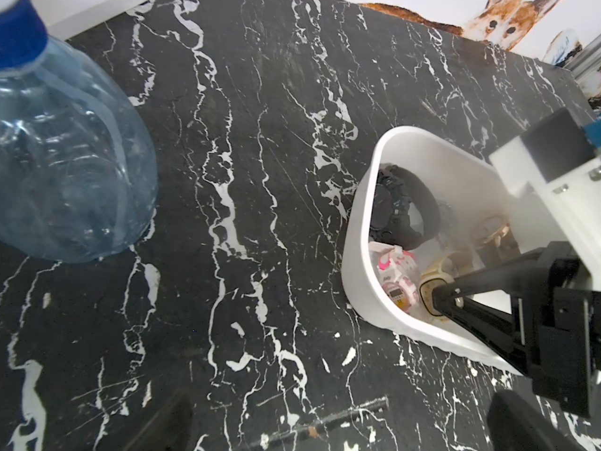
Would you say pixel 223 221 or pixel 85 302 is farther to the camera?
pixel 223 221

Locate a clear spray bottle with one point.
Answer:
(31, 157)

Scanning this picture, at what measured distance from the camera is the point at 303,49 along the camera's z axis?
0.356 meters

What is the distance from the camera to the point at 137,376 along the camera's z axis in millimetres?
200

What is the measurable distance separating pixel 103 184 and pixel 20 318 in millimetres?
99

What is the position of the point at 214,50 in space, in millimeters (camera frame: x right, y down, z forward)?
(-79, -157, 316)

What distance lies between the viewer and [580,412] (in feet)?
0.474

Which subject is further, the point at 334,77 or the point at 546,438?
the point at 334,77

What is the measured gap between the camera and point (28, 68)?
0.124 metres

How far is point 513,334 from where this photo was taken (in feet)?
0.602

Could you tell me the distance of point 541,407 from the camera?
0.267 metres

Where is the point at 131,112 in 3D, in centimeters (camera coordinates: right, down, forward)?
(-8.4, -5.3, 17.3)

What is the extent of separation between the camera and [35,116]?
132mm

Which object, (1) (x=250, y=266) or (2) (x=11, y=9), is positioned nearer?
(2) (x=11, y=9)

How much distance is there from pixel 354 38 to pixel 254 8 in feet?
0.399

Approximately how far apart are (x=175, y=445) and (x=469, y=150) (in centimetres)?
40.7

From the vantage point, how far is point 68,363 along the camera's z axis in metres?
0.195

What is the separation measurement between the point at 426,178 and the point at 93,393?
29.3 cm
